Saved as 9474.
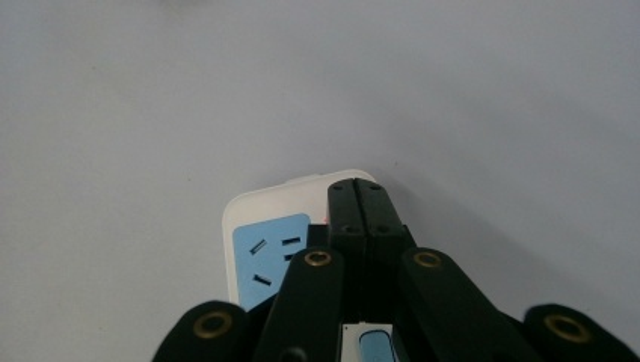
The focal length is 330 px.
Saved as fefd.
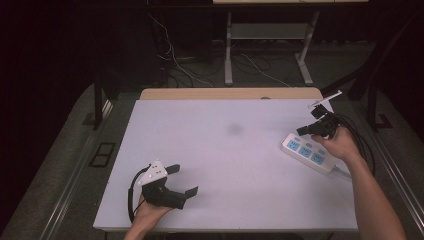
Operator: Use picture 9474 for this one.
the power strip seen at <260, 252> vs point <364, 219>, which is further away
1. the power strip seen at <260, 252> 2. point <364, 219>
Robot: 1. the power strip seen at <260, 252>
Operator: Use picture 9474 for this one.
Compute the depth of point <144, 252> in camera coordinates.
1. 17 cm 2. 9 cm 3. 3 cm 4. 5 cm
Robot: 1. 17 cm
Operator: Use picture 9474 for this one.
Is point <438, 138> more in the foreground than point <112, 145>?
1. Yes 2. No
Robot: 1. Yes
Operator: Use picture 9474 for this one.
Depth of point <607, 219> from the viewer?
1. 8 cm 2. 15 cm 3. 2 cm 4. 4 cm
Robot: 2. 15 cm
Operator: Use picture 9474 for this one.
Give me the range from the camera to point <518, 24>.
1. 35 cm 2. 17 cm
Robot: 2. 17 cm
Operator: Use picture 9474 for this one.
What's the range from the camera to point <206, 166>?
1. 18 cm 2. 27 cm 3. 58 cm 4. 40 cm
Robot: 1. 18 cm
